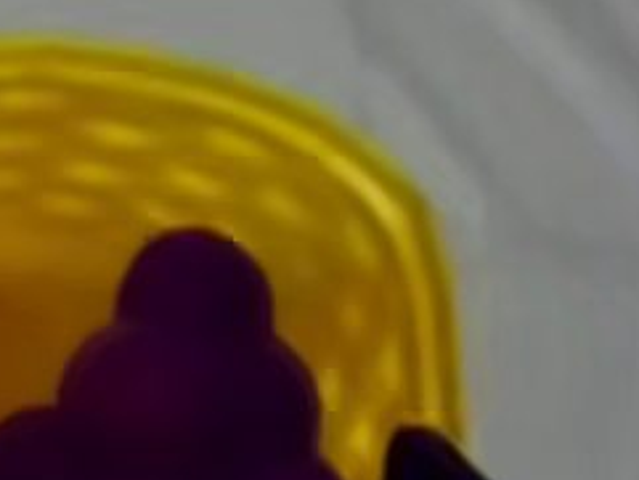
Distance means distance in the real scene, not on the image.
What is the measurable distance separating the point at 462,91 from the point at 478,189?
1.51 inches

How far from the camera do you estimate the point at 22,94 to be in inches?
8.39

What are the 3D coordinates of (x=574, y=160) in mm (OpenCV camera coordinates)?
(97, -30, 385)

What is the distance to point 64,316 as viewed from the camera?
28.8 centimetres

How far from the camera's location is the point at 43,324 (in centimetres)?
28.5

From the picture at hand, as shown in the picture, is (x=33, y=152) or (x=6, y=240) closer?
(x=33, y=152)

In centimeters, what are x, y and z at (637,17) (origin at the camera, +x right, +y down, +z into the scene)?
(13.7, -9.4, 42.1)

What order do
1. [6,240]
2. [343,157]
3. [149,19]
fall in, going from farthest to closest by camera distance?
[149,19] > [6,240] > [343,157]

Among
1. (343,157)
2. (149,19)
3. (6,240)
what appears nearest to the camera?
(343,157)

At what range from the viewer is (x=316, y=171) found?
233mm

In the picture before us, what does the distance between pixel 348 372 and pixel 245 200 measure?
48mm

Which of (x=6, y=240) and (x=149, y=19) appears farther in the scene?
(x=149, y=19)

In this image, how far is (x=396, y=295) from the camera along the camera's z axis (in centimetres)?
23.2

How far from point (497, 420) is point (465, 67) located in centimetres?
13.1

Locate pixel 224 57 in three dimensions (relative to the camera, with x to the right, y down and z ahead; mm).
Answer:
(-32, -62, 346)

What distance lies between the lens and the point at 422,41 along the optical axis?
1.239 ft

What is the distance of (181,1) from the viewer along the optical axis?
13.68 inches

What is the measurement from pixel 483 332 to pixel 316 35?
0.119 meters

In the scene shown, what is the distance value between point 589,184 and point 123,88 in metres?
0.223

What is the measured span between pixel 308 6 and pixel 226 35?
1.37 inches

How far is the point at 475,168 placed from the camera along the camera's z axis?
0.368 meters

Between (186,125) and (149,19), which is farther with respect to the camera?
(149,19)

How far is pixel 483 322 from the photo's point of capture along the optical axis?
350mm
